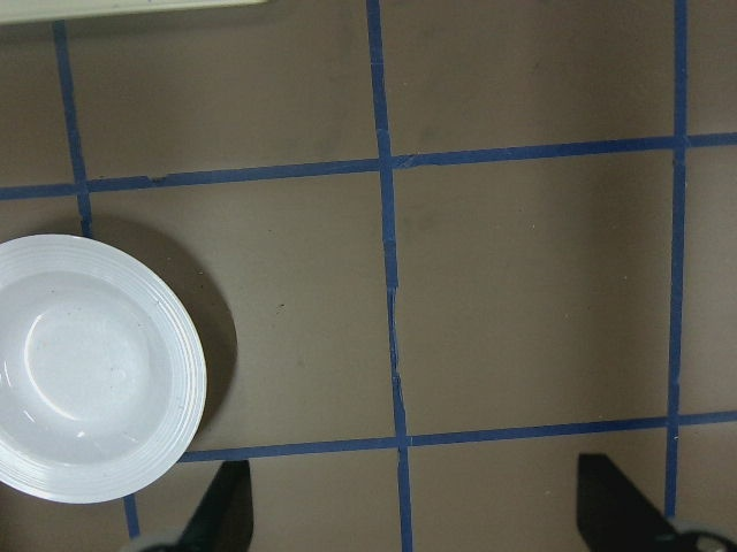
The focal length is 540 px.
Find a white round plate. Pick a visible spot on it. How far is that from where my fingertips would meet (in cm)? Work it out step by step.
Where the fingertips would meet: at (410, 468), depth ≈ 16.0 cm
White round plate: at (81, 368), depth ≈ 44.9 cm
Ahead = object depth - fingertip depth = 44.9 - 16.0 = 28.9 cm
Right of the fingertips ≈ -25.5 cm
Down from the fingertips ≈ 2.0 cm
Straight-line distance = √(ahead² + right² + down²) = √(28.9² + (-25.5)² + 2.0²) = 38.6 cm
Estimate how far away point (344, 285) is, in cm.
44.8
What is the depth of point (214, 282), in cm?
44.6
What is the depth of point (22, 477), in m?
0.44
